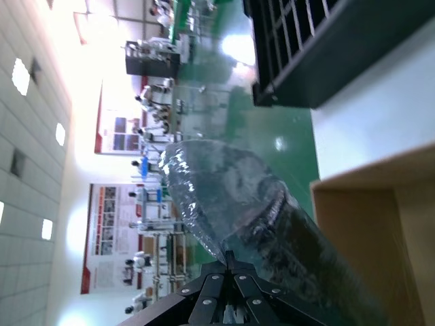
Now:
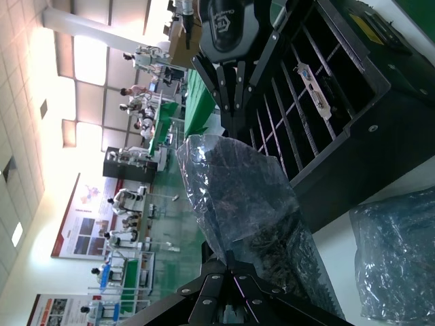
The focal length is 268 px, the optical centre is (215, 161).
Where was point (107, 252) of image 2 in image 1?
[142, 147]
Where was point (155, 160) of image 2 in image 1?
[177, 51]
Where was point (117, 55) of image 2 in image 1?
out of view
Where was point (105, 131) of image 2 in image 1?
[120, 23]
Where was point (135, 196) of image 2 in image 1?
[162, 89]
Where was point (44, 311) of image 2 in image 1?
[99, 196]
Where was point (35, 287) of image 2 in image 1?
[87, 178]
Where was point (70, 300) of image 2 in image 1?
[118, 188]
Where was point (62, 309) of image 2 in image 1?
[113, 195]
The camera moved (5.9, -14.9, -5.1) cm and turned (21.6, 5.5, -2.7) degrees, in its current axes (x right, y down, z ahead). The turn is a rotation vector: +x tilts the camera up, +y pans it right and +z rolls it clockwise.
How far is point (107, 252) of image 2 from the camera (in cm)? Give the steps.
Match in image 1: (142, 147)
Lens distortion: small
With the camera's turn undone = (142, 147) rotated by (-21.6, -5.5, 2.7) degrees = (107, 248)
Disparity in y = 248 - 252 = -4 px, too small to triangulate
Depth by eye ~ 715.9 cm
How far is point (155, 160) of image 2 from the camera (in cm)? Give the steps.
Match in image 1: (177, 51)
Lens distortion: small
With the camera's turn undone = (177, 51) rotated by (-21.6, -5.5, 2.7) degrees = (157, 155)
Disparity in y = 155 - 160 = -5 px, too small to triangulate
Depth by eye ~ 662.7 cm
